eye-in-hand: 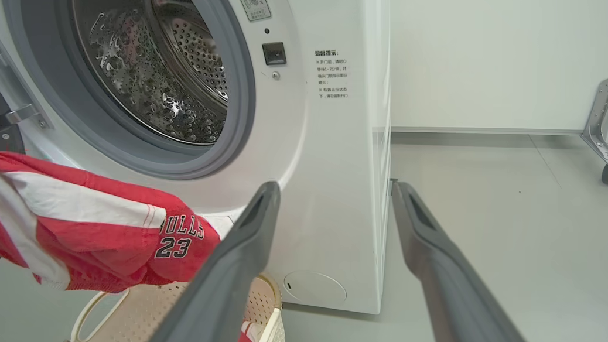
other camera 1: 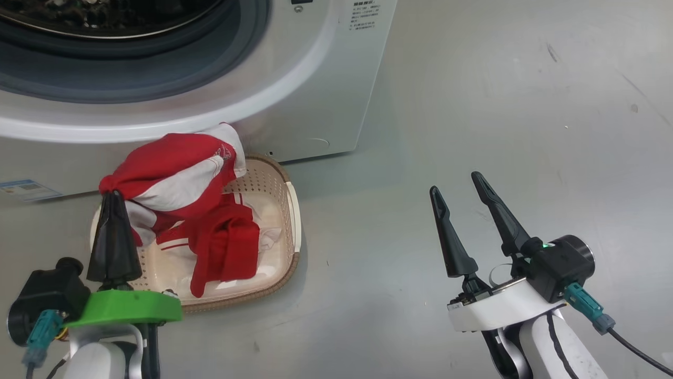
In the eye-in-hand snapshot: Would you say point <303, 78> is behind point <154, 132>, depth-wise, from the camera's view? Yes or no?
No
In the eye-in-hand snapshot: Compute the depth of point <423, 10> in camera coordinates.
61.9 cm
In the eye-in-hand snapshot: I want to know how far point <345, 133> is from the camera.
25.9 cm
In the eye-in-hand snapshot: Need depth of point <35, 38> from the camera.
32.5 cm
